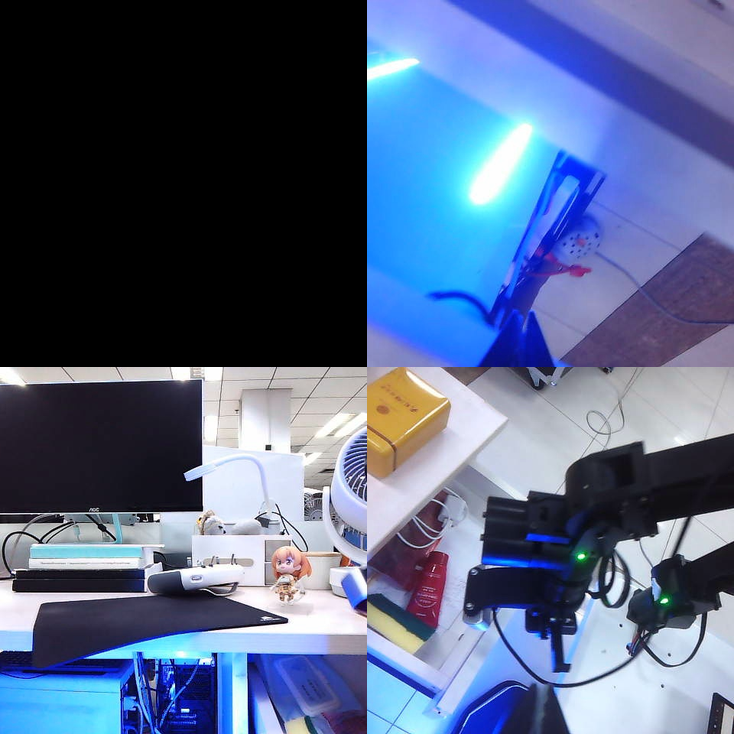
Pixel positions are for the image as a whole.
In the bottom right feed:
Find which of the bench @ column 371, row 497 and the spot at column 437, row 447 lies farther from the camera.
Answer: The spot at column 437, row 447.
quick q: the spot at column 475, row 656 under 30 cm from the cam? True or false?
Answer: False.
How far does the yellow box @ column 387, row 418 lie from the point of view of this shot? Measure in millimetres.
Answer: 443 mm.
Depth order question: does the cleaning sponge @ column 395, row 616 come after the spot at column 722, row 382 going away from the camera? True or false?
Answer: False.
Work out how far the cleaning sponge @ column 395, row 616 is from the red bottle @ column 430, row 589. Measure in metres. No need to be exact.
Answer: 0.08 m.
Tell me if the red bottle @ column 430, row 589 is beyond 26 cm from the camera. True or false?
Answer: True.
